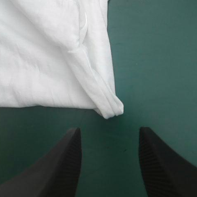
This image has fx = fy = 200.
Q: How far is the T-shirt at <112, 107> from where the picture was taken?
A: 8.7 in
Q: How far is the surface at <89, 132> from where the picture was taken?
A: 9.3 in
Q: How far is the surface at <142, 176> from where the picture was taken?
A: 4.4 in
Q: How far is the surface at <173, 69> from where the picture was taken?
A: 9.2 in
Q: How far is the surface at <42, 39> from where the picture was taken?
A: 9.3 in
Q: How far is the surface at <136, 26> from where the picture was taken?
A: 9.4 in
